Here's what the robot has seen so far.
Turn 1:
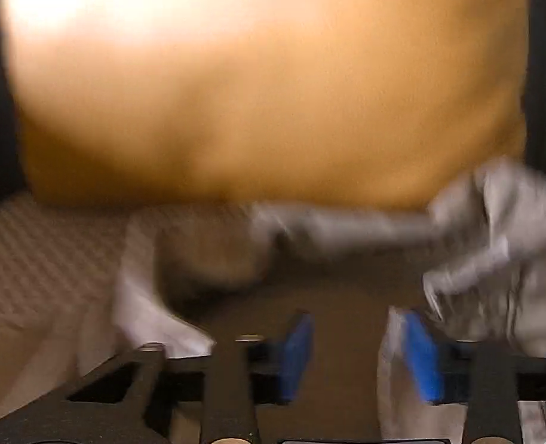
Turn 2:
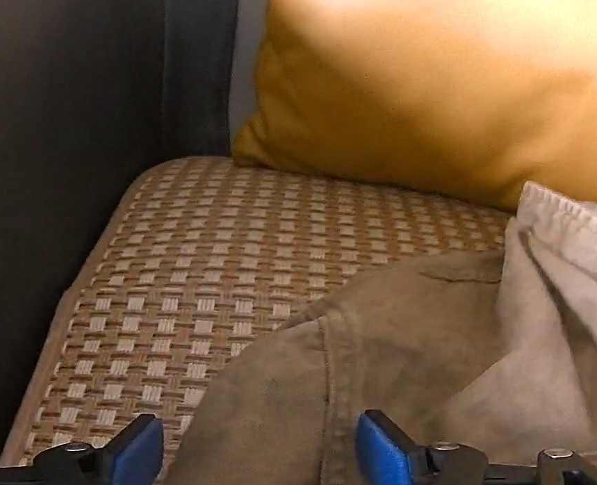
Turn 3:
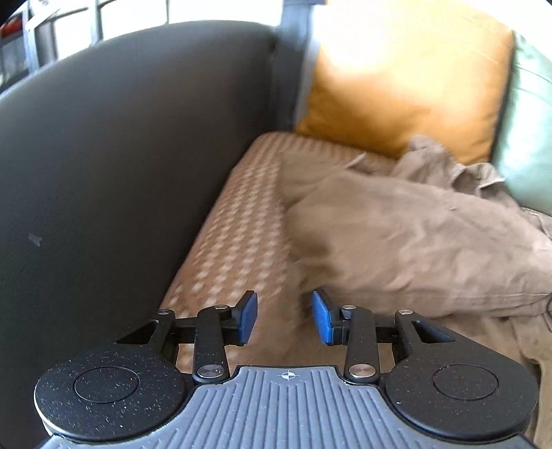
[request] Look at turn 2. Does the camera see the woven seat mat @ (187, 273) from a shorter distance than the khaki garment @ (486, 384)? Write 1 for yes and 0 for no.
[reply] 0
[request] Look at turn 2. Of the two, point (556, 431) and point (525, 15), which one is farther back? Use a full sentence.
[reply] Depth comparison of point (556, 431) and point (525, 15): the farther is point (525, 15).
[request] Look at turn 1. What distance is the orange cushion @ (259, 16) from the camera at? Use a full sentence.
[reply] The distance from the camera to the orange cushion @ (259, 16) is 218 millimetres.
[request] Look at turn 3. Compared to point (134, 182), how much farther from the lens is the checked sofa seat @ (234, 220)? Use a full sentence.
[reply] Seen from the camera, the checked sofa seat @ (234, 220) lies further off than point (134, 182) by about 81 millimetres.
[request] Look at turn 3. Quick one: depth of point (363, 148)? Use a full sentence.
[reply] Relative to the camera, point (363, 148) sits at a depth of 451 millimetres.
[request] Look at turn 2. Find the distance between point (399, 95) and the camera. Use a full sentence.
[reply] The estimated depth of point (399, 95) from the camera is 329 millimetres.
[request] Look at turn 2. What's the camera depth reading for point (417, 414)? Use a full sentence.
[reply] The depth of point (417, 414) is 169 millimetres.
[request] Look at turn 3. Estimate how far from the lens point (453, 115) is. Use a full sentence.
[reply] Point (453, 115) is at a depth of 343 millimetres.
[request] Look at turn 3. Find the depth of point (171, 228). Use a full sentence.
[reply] Looking through the camera, point (171, 228) is about 249 millimetres away.
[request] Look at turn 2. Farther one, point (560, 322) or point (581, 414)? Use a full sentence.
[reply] Given point (560, 322) and point (581, 414), the farther one from the lens is point (560, 322).
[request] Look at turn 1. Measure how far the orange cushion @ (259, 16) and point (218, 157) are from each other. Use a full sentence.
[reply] Going straight from the orange cushion @ (259, 16) to point (218, 157) covers 88 millimetres.
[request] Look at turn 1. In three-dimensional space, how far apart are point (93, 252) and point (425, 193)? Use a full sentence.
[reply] As the crow flies, point (93, 252) to point (425, 193) is 206 millimetres.
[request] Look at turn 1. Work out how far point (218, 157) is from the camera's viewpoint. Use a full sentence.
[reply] By my estimate, point (218, 157) is 268 millimetres from the camera.
